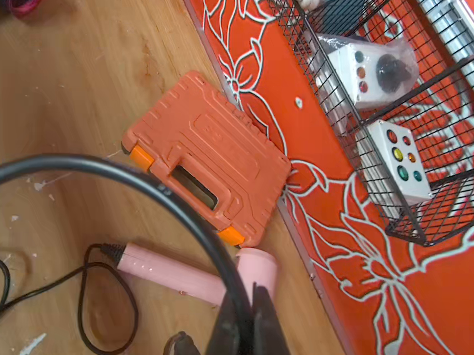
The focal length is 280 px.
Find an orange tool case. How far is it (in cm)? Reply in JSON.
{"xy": [195, 140], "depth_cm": 43.4}
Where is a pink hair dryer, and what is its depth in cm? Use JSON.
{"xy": [143, 263], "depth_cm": 38.9}
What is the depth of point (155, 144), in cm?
40.6
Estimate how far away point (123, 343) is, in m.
0.40
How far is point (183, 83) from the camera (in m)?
0.45
